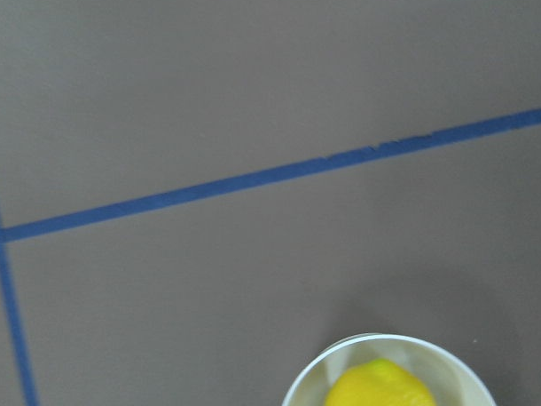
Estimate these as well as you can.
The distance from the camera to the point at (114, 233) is 27.9 centimetres.
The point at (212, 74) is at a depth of 27.6 centimetres.
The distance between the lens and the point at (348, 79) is 26.8 centimetres.
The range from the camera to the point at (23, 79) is 28.9 centimetres.
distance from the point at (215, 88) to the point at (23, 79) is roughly 13.6 centimetres
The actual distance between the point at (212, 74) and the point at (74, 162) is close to 11.2 centimetres.
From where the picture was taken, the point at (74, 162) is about 28.4 centimetres away.
